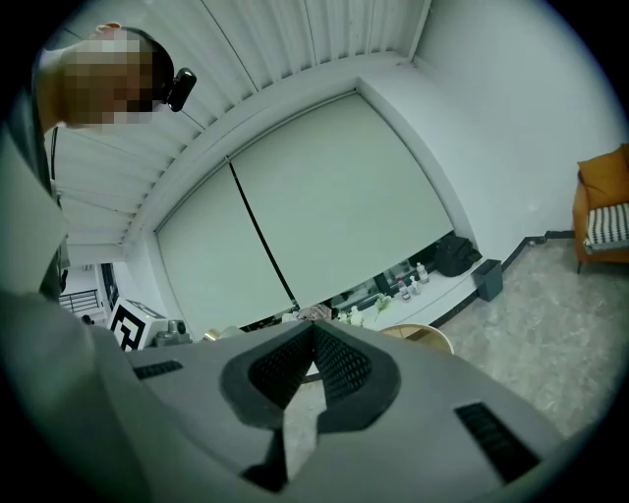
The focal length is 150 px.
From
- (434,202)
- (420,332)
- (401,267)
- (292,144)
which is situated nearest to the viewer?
(420,332)

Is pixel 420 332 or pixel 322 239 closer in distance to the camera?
pixel 420 332

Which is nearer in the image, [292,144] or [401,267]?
[292,144]

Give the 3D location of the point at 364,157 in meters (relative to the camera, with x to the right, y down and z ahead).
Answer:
(0.494, -0.876, 1.272)

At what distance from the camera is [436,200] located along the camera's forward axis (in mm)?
1177

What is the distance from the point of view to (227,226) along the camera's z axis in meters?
1.469

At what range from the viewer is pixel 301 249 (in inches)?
54.00

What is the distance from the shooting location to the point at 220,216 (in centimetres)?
148.1

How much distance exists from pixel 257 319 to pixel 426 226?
1.951m

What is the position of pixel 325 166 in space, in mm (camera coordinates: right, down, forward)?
(120, -785, 1325)

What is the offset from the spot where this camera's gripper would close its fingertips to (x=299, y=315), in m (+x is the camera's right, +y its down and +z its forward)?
(-0.124, 0.579, 1.180)

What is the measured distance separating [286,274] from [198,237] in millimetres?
1212

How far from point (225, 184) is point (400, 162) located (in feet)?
6.191

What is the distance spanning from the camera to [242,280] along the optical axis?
57.13 inches

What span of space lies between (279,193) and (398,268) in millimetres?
1577

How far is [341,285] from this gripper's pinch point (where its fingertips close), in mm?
1282

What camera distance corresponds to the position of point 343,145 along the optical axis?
1297 millimetres

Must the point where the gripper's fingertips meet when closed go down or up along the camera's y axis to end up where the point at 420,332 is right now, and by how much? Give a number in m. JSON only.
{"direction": "down", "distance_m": 0.467}

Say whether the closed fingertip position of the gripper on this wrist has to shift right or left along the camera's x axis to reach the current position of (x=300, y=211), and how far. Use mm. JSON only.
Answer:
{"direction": "left", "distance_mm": 117}

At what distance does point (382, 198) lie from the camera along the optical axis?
4.129ft

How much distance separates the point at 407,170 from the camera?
1.215 metres

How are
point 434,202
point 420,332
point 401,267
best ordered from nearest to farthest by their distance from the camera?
point 420,332 < point 434,202 < point 401,267

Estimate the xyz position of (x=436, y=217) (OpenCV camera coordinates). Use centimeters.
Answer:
(120.2, -29.1, 118.2)

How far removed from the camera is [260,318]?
1428 mm

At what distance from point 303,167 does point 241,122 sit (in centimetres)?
88.5

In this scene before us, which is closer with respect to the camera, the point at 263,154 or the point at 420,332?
the point at 420,332

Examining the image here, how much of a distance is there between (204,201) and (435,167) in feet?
8.199
